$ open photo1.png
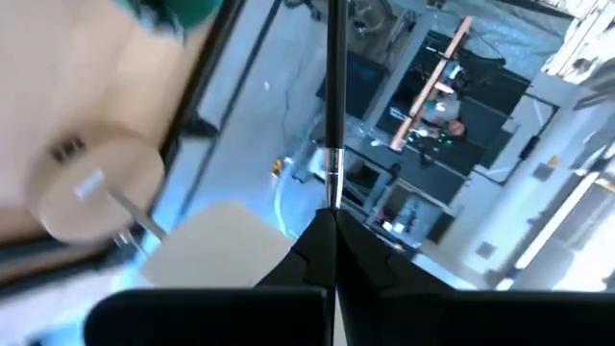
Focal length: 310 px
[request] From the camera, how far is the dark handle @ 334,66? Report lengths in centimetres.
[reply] 10 cm
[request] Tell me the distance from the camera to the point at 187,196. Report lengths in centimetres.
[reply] 204 cm
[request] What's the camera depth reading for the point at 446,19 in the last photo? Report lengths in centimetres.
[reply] 271 cm
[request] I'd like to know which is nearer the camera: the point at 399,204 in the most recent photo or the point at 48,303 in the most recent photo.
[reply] The point at 48,303 in the most recent photo
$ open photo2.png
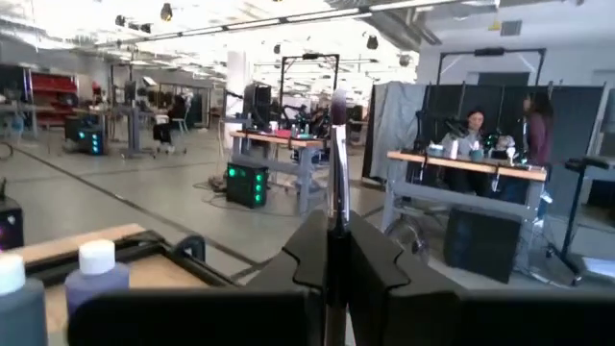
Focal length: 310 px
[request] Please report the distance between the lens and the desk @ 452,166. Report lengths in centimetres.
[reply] 264 cm
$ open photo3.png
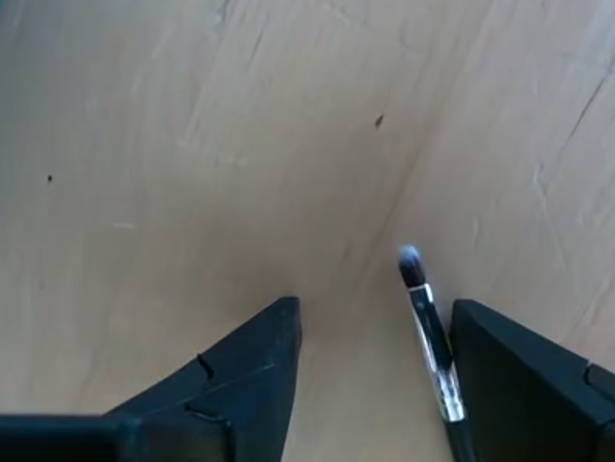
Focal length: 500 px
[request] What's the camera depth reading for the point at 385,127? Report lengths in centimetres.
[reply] 10 cm
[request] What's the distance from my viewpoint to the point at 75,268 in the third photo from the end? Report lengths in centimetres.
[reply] 40 cm
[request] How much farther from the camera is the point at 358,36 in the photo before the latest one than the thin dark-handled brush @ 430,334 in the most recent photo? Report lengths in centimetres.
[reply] 495 cm
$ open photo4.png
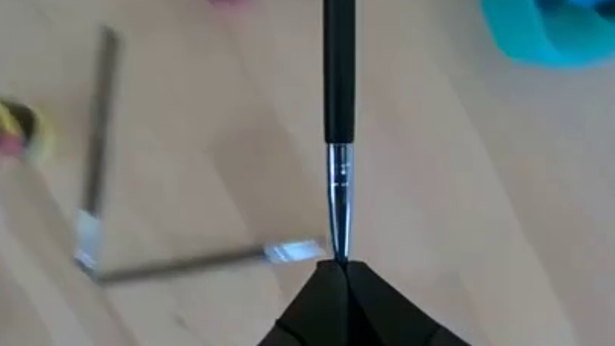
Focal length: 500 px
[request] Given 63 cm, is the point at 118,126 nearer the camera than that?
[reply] Yes
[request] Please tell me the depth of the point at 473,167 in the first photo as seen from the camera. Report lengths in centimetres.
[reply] 340 cm
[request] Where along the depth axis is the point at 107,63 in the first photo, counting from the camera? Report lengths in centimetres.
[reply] 32 cm
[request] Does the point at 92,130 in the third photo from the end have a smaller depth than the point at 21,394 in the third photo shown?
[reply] No
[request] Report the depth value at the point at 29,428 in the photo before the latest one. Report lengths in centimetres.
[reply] 4 cm
